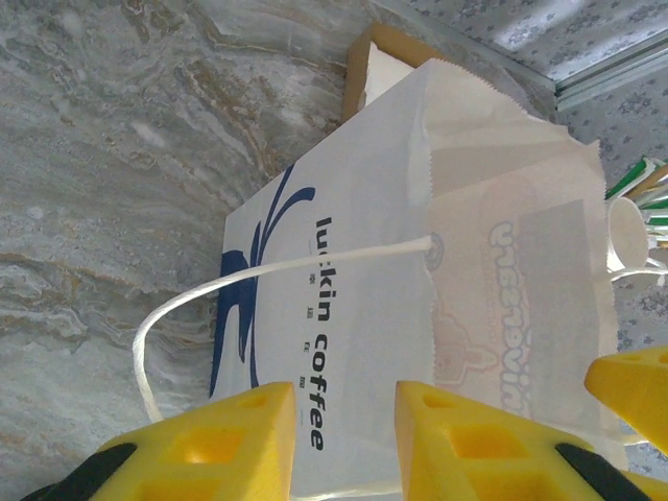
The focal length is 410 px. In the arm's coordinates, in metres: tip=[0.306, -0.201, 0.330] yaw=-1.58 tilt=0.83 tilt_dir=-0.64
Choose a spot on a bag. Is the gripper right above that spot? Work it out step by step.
Bag: at (499, 318)
Going straight down, the gripper lands at: (151, 349)
Error right in the image ≈ 0.164 m
Error up in the image ≈ 0.024 m
Image right, in the arm's axes = (cos(yaw), sin(yaw)) = (cos(-1.58), sin(-1.58)) = (-0.009, -1.000)
Image up, in the arm's axes = (-sin(yaw), cos(yaw)) = (1.000, -0.009)
Move = error right × image right + error up × image up = 0.164 × (-0.009, -1.000) + 0.024 × (1.000, -0.009) = (0.023, -0.164) m
Target = tip + move = (0.306, -0.201) + (0.023, -0.164) = (0.329, -0.365) m
Length of the move = √(0.023² + (-0.164)²) = 0.166 m
Lined up (within 0.02 m)? 0.166 ≥ 0.02, so no
